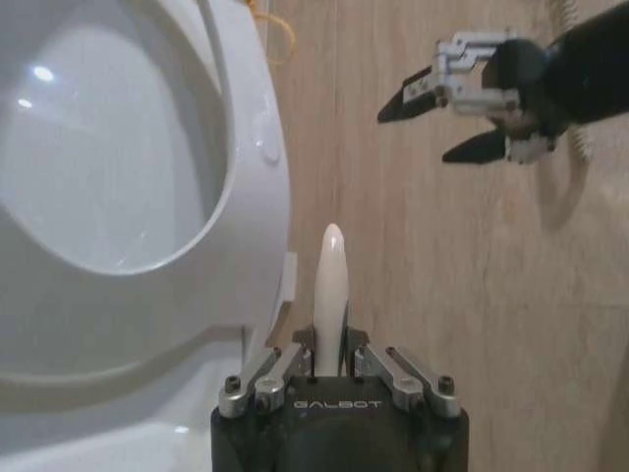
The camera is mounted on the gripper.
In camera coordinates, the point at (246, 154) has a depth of 0.335 m.
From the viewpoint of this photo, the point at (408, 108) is 0.243 m away.
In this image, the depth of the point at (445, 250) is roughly 0.555 m.
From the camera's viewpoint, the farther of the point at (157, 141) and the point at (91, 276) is the point at (157, 141).
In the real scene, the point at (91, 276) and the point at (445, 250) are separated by 0.506 m, point to point.
